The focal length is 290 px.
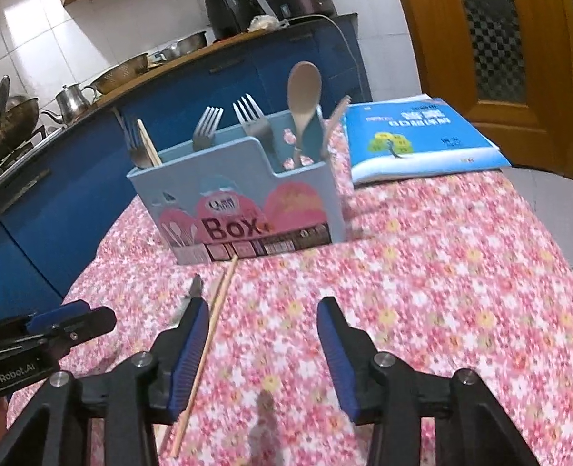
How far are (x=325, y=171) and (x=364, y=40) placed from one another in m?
1.423

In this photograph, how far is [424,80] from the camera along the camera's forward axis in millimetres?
1129

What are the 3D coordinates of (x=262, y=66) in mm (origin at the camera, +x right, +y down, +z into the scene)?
(-69, -557, 862)

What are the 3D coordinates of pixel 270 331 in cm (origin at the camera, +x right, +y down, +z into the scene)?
(-1.1, 7.2, 20.6)

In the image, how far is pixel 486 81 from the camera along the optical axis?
93.7 cm

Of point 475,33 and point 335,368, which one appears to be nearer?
point 335,368

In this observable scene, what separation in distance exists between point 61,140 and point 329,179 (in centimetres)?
60.7

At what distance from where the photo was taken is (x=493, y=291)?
0.167 metres

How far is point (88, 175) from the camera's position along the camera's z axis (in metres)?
0.557

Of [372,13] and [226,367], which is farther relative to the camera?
[372,13]

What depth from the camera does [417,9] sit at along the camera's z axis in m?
0.873

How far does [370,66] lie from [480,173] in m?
1.351

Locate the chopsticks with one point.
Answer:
[208,337]

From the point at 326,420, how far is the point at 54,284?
702 millimetres

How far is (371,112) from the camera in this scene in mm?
459

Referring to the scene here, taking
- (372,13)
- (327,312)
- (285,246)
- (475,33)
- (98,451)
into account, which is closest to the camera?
(327,312)

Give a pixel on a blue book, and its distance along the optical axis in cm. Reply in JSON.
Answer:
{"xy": [417, 137], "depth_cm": 35.4}

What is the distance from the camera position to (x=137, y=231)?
38.9 cm

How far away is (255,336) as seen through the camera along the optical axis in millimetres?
206
